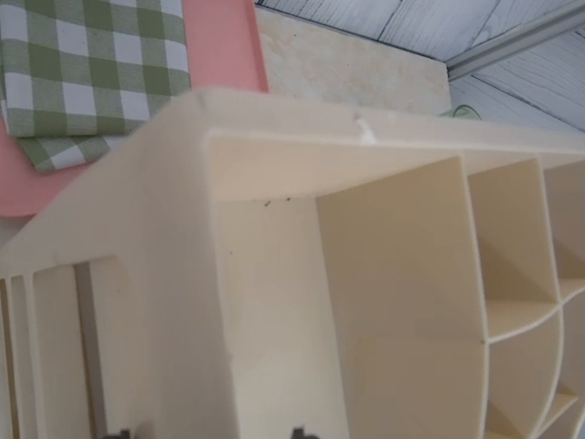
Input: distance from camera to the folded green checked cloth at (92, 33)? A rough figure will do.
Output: 30 centimeters
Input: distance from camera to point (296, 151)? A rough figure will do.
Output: 9 centimeters
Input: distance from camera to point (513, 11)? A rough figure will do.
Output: 65 centimeters
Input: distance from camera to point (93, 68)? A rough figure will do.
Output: 30 centimeters
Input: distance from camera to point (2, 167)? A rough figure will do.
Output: 25 centimeters
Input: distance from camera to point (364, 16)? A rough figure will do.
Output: 57 centimeters
